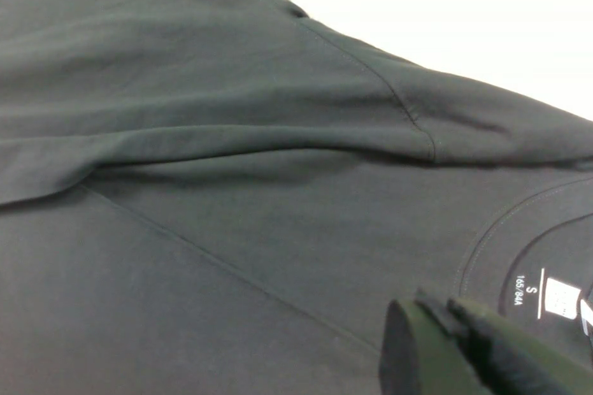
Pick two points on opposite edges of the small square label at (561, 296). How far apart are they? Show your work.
Physical size ≈ 1.8 cm
Opposite edges: (556, 314), (566, 284)
Size in pixels = √((566 - 556)² + (314 - 284)²) = 32 px
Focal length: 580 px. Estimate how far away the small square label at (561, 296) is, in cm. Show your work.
Depth = focal length × physical size / size in pixels = 580 × 1.8 / 32 = 32.6 cm
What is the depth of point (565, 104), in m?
0.389
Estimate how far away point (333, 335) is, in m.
0.329
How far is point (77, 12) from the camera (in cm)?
44.6
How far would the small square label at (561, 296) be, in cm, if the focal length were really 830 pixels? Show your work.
Depth = focal length × physical size / size in pixels = 830 × 1.8 / 32 = 46.7 cm
